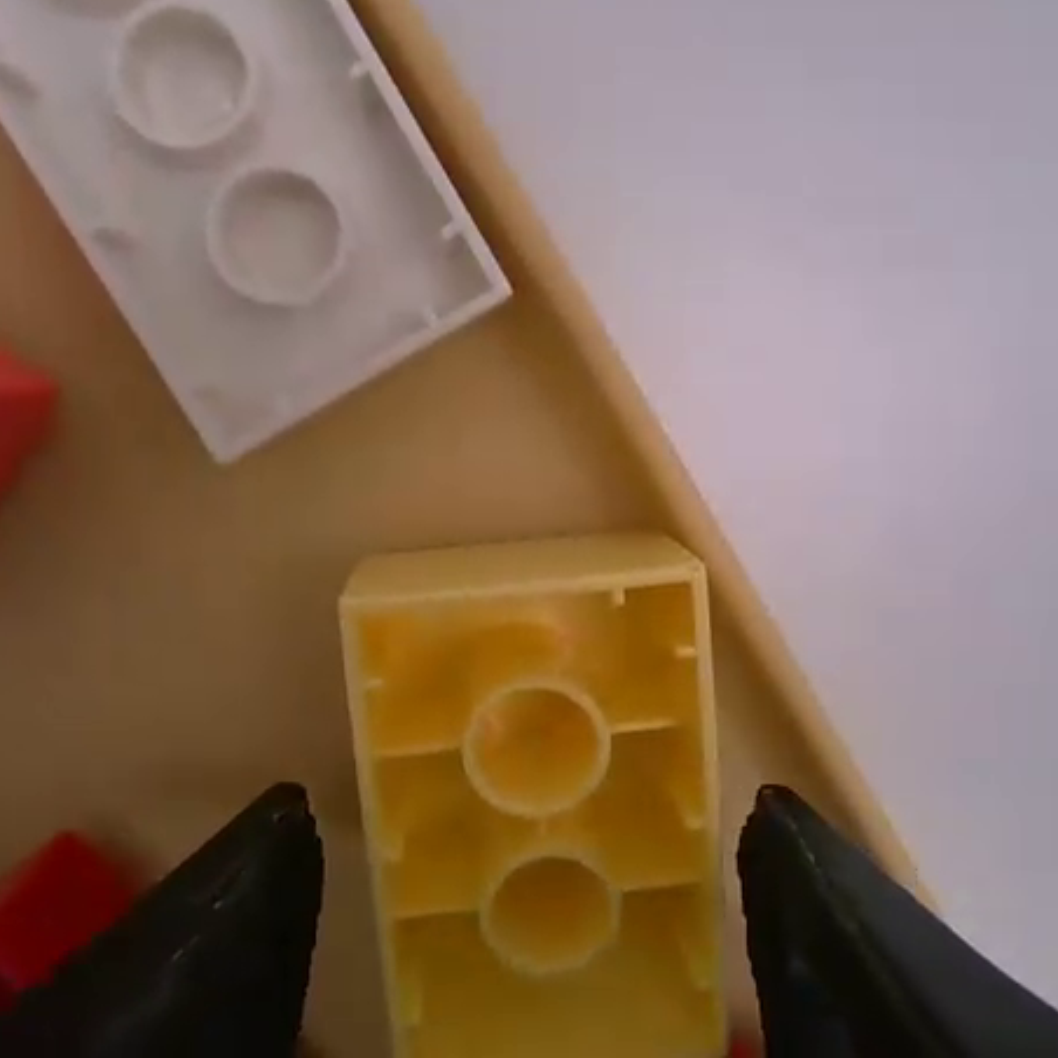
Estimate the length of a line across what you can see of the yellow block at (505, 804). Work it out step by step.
Real size: about 3.1 cm
Edge pixels: (366, 812), (714, 793)
Size in pixels = sqrt((714 - 366)^2 + (812 - 793)^2) = 349 px
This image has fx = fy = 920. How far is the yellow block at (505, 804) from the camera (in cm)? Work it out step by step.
Distance = focal length * real size / size in pixels = 920 * 3.1 / 349 = 8.2 cm
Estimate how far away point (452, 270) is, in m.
0.09
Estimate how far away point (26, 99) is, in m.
0.08
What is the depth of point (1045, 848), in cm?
11.5
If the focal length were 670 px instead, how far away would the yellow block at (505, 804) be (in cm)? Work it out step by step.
Distance = focal length * real size / size in pixels = 670 * 3.1 / 349 = 6.0 cm
